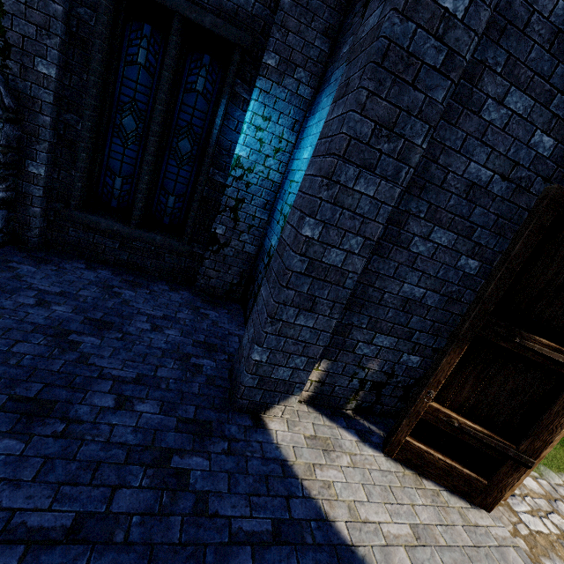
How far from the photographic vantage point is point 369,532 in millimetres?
2664

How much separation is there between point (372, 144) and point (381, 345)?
2.52 m

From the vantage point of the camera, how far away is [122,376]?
326 cm

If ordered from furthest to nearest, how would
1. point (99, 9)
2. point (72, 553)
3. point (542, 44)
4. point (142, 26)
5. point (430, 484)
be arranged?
point (142, 26) → point (99, 9) → point (430, 484) → point (542, 44) → point (72, 553)

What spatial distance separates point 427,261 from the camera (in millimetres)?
3459

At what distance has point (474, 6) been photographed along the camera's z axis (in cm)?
229

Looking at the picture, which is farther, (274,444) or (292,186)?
(292,186)

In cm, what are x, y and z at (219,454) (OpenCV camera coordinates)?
(-62, 173, 283)

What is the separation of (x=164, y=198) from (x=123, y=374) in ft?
12.3

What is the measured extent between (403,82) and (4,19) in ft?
18.1

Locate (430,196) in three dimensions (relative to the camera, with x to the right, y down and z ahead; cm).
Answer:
(166, -95, 315)

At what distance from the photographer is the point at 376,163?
2.62m

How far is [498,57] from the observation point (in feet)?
8.97

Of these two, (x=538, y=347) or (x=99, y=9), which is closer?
(x=538, y=347)

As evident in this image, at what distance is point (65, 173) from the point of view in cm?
498

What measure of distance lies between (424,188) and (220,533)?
12.3 feet

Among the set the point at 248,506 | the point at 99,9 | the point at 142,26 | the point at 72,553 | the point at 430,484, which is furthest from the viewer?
the point at 142,26

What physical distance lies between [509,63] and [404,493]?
4664 millimetres

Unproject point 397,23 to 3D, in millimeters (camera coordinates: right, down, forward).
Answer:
(913, -2053, 2238)

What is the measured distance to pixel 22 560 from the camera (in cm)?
172

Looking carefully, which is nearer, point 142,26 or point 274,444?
point 274,444

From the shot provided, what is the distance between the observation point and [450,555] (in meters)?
2.75

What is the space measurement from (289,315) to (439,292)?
2069mm
